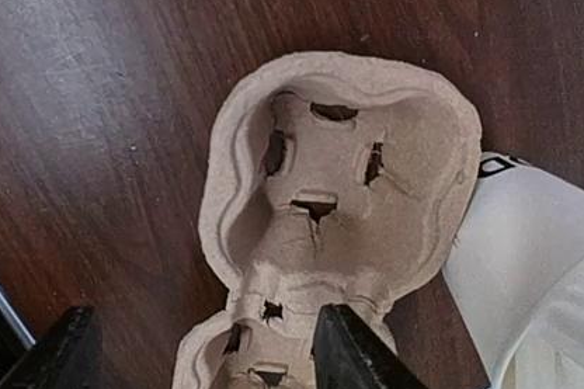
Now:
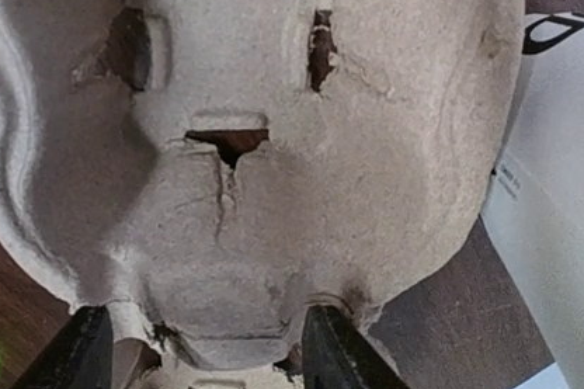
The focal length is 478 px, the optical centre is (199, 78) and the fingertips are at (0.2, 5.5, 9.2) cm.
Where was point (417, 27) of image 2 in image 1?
[427, 164]
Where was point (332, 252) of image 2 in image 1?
[369, 271]
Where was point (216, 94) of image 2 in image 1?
[313, 181]
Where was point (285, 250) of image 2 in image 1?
[348, 268]
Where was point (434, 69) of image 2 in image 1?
[433, 185]
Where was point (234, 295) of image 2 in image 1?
[323, 289]
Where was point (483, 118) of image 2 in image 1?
[453, 211]
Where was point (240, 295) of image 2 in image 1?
[326, 289]
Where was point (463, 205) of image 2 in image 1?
[440, 252]
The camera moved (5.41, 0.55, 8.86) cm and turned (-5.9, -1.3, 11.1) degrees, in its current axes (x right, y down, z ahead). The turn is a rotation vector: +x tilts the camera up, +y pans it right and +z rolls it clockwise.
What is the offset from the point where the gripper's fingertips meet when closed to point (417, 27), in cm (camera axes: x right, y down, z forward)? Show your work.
In image 1: (427, 164)
Lens distortion: too large to triangulate
Depth by eye ≈ 8.3 cm
Right of the camera ≈ 4.1 cm
Down from the camera ≈ -1.0 cm
From the fingertips = (right, down, depth) - fingertips = (4.1, -1.0, 8.3) - (0.2, 5.5, 9.2) = (3.9, -6.5, -0.9) cm
Between the fingers? no
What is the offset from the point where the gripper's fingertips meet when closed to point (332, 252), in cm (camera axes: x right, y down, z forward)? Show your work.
In image 1: (369, 271)
Lens distortion: too large to triangulate
Depth by eye ≈ 9.2 cm
Right of the camera ≈ 2.7 cm
Down from the camera ≈ 3.6 cm
From the fingertips = (right, down, depth) - fingertips = (2.7, 3.6, 9.2) - (0.2, 5.5, 9.2) = (2.5, -1.9, 0.0) cm
Between the fingers? maybe
